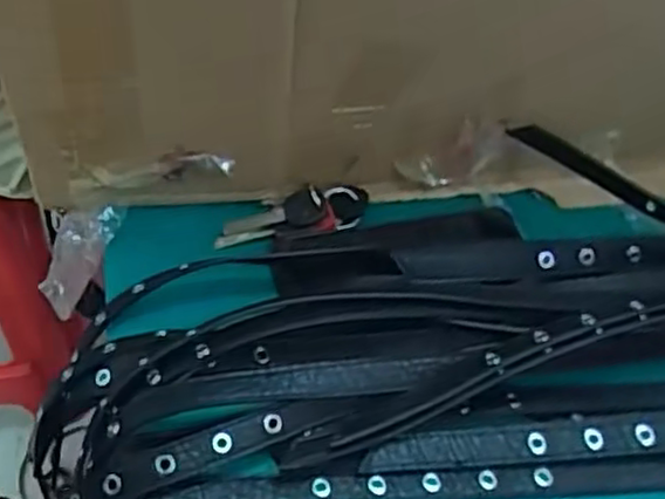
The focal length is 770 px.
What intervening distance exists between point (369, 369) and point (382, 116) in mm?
164

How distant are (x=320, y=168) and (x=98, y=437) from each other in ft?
0.73

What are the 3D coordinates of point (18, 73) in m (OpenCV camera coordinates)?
(-0.176, -0.099, 0.420)

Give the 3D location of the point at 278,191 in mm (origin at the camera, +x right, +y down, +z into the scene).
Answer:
(-38, -40, 531)

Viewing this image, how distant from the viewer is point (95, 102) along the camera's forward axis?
441 millimetres

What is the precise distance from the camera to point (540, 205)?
1.817 feet

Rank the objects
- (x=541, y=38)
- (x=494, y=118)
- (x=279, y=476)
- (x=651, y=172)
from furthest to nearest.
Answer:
1. (x=651, y=172)
2. (x=494, y=118)
3. (x=541, y=38)
4. (x=279, y=476)

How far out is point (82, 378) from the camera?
44.3cm

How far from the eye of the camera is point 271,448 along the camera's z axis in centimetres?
41.2

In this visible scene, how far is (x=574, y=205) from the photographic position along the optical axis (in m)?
0.58

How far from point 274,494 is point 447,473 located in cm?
9.3

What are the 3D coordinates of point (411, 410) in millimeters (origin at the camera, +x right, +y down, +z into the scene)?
(41, 85, 415)

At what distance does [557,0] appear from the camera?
1.448ft

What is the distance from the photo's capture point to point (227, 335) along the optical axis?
42.2 centimetres

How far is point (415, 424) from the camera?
420 millimetres

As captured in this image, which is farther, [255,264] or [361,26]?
[255,264]

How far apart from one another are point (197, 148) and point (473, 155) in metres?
0.18

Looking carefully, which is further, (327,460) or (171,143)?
(171,143)

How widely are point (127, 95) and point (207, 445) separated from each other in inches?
7.99

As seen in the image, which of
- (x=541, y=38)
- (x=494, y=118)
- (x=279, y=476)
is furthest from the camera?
(x=494, y=118)

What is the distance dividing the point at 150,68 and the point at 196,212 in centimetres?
12.9

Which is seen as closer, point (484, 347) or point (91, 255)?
point (484, 347)

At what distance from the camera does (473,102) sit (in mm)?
494
